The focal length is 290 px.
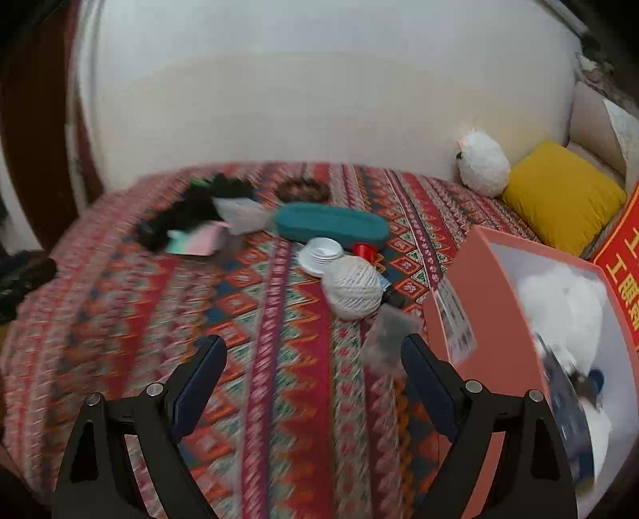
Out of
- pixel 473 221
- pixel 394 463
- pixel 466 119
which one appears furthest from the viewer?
pixel 466 119

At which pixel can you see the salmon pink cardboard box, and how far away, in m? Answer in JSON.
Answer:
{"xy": [475, 288], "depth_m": 0.183}

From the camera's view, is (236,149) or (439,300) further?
(236,149)

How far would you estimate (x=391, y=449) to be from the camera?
0.167 metres

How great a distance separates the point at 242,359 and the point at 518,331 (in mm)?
233

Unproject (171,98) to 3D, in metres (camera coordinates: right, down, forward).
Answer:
(-0.383, -0.469, 0.471)

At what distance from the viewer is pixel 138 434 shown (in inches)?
1.52

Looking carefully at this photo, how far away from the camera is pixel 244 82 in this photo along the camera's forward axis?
46.4 centimetres

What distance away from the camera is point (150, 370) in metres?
0.199

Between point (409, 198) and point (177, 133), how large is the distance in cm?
62.8

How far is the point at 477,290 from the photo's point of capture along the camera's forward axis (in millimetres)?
180

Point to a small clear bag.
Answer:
(385, 339)

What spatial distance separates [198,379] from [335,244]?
256 millimetres

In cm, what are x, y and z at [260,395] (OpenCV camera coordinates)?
(-4.7, 10.9, 19.7)

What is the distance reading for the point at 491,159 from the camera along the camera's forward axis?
476 mm

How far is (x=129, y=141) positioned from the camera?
0.539 metres

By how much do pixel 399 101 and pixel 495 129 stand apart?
12.48 inches

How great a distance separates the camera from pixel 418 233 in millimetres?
372

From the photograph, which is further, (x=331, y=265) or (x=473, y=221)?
(x=473, y=221)
